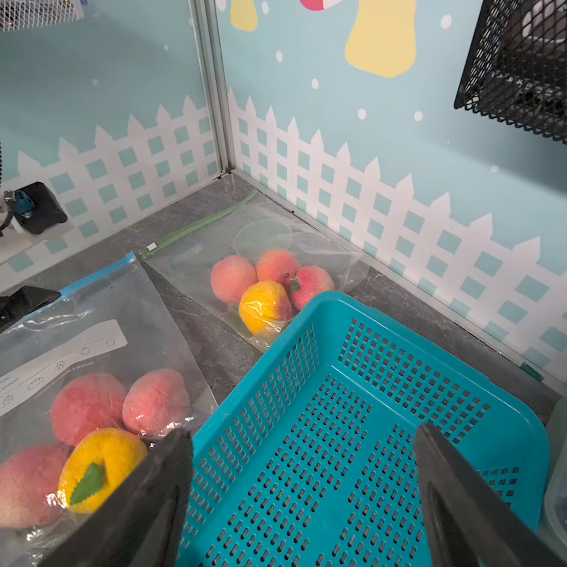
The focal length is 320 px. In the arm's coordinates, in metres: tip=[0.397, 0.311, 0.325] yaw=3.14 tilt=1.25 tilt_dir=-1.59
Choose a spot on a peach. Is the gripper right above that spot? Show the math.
Peach: at (88, 402)
Spot straight below the gripper: (288, 565)
Error right in the image ≈ -0.230 m
Error up in the image ≈ 0.123 m
Image right, in the arm's axes = (cos(yaw), sin(yaw)) = (cos(3.14), sin(3.14)) = (-1.000, 0.002)
Image up, in the arm's axes = (-sin(yaw), cos(yaw)) = (-0.002, -1.000)
Move = error right × image right + error up × image up = -0.230 × (-1.000, 0.002) + 0.123 × (-0.002, -1.000) = (0.230, -0.123) m
Target = tip + move = (0.397, 0.311) + (0.230, -0.123) = (0.627, 0.188) m
Length of the move = √(0.230² + (-0.123)²) = 0.261 m
Lined up (within 0.02 m)? 0.261 ≥ 0.02, so no
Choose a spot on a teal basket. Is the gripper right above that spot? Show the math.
Teal basket: at (305, 481)
Spot straight below the gripper: (288, 565)
Error right in the image ≈ 0.017 m
Error up in the image ≈ 0.067 m
Image right, in the arm's axes = (cos(yaw), sin(yaw)) = (cos(3.14), sin(3.14)) = (-1.000, 0.002)
Image up, in the arm's axes = (-sin(yaw), cos(yaw)) = (-0.002, -1.000)
Move = error right × image right + error up × image up = 0.017 × (-1.000, 0.002) + 0.067 × (-0.002, -1.000) = (-0.017, -0.067) m
Target = tip + move = (0.397, 0.311) + (-0.017, -0.067) = (0.380, 0.244) m
Length of the move = √((-0.017)² + (-0.067)²) = 0.069 m
Lined up (within 0.02 m)? 0.069 ≥ 0.02, so no
